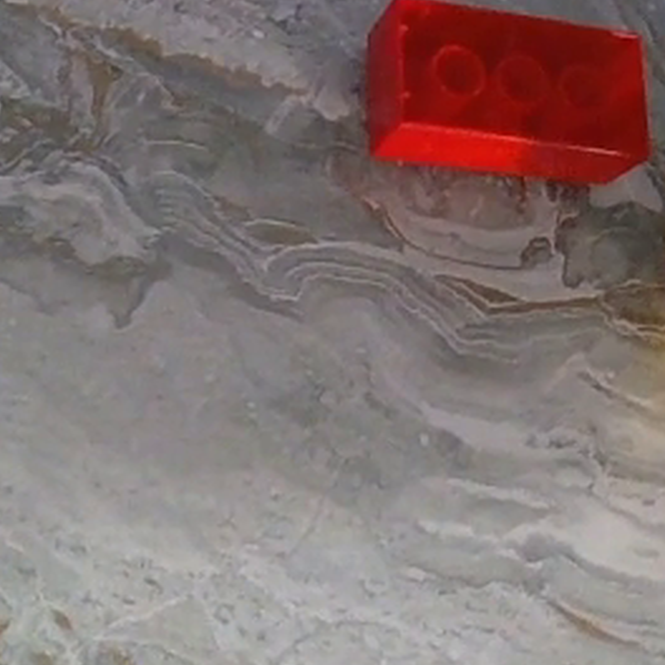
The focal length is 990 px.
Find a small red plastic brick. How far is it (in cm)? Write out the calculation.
Pixel: (482, 89)
Edges: (367, 73), (644, 108)
Size in the image = sqrt((644 - 367)**2 + (108 - 73)**2) = 279 px
True size ~ 6.6 cm
Distance from the camera = focal length * true size / size in the image = 990 * 6.6 / 279 = 23.4 cm
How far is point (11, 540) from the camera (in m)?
0.199
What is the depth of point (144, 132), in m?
0.222
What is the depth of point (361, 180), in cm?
23.5
